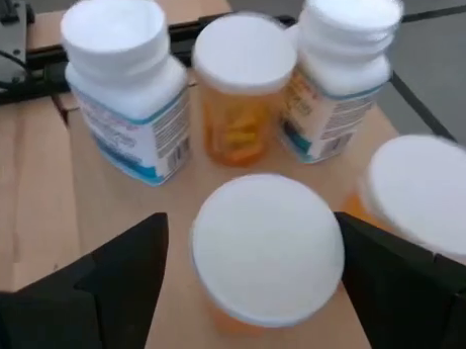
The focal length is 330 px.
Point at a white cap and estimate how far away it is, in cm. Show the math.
Location: (268, 243)
Edge pixels: (192, 250), (343, 250)
Size in pixels = 343 - 192 = 151 px
Physical size ≈ 4.2 cm
Depth = focal length * physical size / size in pixels = 330 * 4.2 / 151 = 9.2 cm
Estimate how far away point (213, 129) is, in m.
0.161
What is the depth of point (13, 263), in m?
0.297
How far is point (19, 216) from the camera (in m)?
0.322
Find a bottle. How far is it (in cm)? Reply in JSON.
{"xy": [124, 72], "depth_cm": 12.3}
